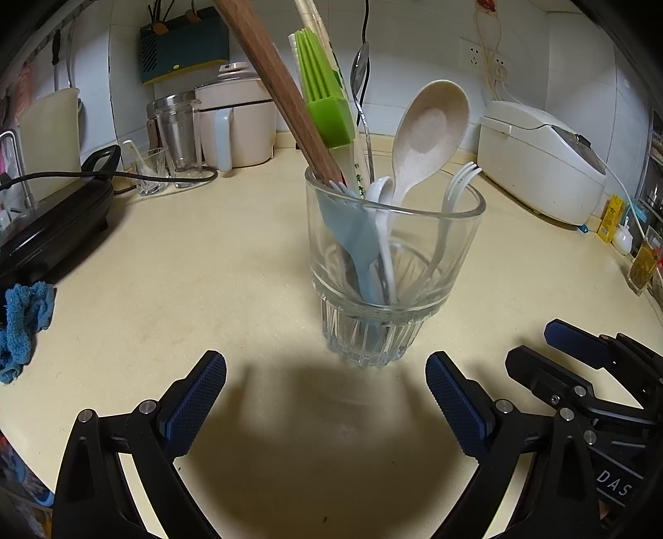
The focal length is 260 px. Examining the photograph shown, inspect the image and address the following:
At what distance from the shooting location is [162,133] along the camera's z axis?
324 millimetres

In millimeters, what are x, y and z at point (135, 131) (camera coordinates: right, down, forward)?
(-439, -343, 393)

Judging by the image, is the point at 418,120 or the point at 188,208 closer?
the point at 418,120

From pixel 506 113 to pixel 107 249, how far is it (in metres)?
0.73

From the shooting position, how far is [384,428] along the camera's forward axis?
12.3 centimetres

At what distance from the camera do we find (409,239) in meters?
0.08

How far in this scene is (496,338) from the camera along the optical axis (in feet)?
0.54

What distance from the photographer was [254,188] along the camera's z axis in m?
0.37

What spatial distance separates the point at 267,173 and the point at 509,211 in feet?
1.45

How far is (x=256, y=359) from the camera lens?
15.7cm

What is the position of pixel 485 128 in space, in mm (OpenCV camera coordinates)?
(375, -348, 423)

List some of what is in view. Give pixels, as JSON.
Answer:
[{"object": "tall clear jar", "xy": [176, 129]}, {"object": "small glass", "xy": [153, 187]}]

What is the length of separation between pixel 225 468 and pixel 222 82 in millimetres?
511

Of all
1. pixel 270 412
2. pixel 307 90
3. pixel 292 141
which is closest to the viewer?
pixel 307 90

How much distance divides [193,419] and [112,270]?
0.25 m

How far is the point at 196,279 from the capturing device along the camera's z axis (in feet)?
0.70

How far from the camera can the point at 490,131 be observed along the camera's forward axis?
406 mm
